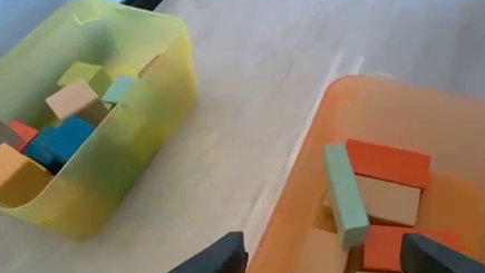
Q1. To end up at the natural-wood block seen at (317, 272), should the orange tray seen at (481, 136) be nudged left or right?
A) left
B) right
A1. A

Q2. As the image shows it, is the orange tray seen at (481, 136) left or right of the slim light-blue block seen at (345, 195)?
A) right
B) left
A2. A

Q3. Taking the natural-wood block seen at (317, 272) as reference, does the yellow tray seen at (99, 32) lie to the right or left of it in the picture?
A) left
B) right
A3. A

